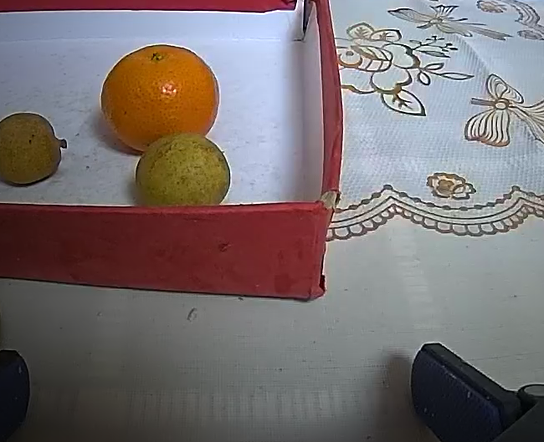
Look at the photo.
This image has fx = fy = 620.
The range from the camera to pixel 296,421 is 14.9 centimeters.
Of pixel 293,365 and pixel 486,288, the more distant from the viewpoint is pixel 486,288.
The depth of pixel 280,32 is 31.5 centimeters.
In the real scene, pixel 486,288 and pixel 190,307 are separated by 9.1 centimeters, point to point.
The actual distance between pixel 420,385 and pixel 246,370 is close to 4.6 centimeters.
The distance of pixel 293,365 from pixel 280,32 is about 20.4 centimeters.
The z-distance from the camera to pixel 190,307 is 17.7 centimeters.
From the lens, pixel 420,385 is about 14.3 centimeters away.
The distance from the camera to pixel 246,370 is 16.1 centimeters.
